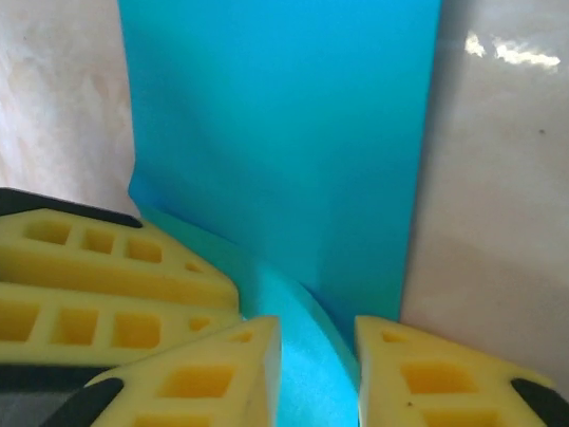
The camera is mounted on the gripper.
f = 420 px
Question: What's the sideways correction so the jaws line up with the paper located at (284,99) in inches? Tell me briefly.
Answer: For the paper located at (284,99): 0.3 in to the left.

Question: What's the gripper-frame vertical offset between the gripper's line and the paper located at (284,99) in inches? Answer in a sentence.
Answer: That's 1.9 in up, gripper frame.

